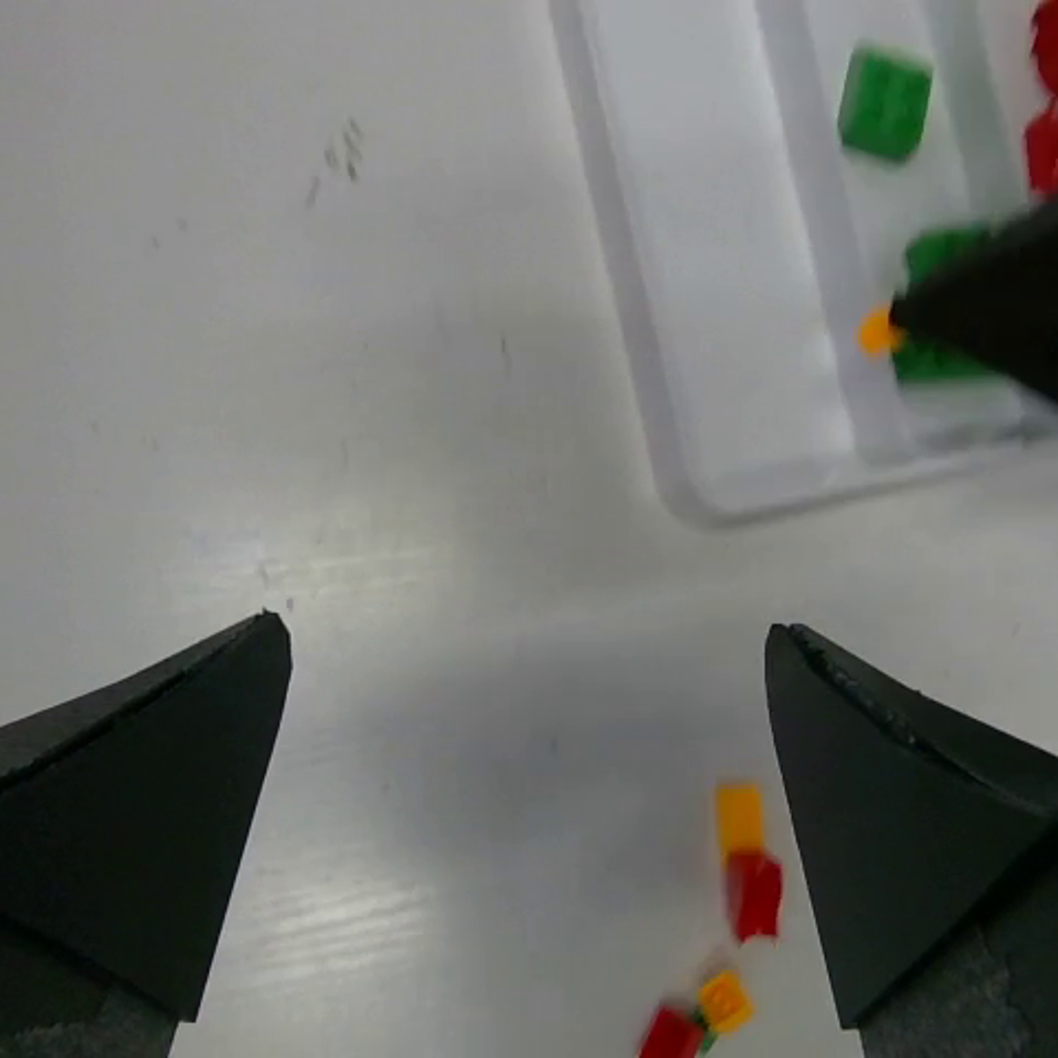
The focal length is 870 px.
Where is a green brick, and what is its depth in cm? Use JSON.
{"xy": [887, 87], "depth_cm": 36.4}
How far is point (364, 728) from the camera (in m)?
0.332
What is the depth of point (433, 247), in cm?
35.4
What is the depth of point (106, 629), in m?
0.324
